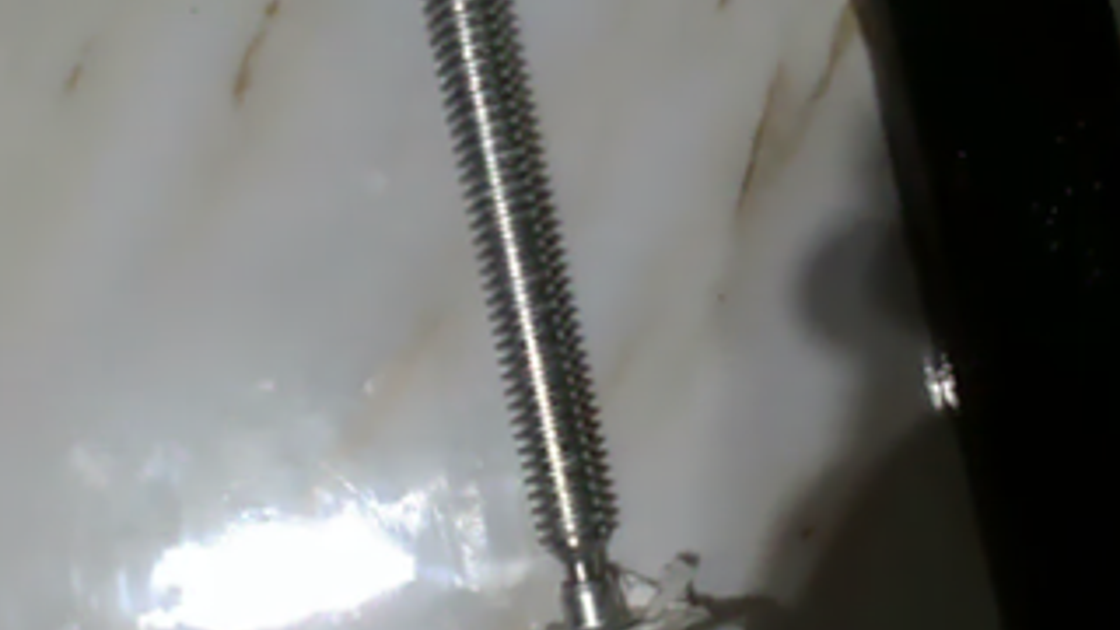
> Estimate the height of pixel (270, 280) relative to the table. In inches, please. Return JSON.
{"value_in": 0.0}
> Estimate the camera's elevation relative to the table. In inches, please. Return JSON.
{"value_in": 12.8}
